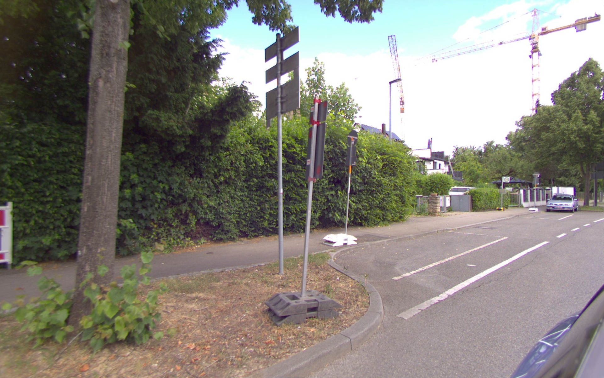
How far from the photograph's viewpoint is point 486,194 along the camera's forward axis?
69.7 ft

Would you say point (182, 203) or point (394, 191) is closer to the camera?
point (182, 203)

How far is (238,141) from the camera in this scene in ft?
26.7

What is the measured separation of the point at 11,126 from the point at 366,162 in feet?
30.9

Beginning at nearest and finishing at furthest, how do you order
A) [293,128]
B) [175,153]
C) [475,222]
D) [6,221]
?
[6,221] < [175,153] < [293,128] < [475,222]

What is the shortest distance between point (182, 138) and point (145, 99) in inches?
36.7

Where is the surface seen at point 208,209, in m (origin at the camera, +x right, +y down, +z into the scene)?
(-2.22, 0.56, 7.71)

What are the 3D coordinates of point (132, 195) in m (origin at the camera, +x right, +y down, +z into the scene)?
(-3.34, 0.19, 6.29)

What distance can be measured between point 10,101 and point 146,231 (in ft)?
10.8

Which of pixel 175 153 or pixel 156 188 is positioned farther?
pixel 175 153

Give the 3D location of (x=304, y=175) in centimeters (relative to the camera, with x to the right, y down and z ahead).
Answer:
(20, -27, 932)

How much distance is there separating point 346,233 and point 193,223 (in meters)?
4.58

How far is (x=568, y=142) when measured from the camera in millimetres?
26748

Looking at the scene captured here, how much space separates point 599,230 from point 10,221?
1803cm

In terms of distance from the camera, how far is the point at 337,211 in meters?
10.4

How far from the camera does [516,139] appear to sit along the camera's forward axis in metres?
59.4

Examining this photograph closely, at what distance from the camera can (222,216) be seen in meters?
8.12

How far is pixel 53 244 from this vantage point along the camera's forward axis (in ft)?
18.0

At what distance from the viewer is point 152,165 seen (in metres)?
6.65

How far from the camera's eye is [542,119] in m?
29.1

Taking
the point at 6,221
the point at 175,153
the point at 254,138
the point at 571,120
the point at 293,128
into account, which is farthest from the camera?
the point at 571,120

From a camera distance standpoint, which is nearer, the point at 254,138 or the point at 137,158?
the point at 137,158

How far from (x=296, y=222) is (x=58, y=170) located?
5.98 m
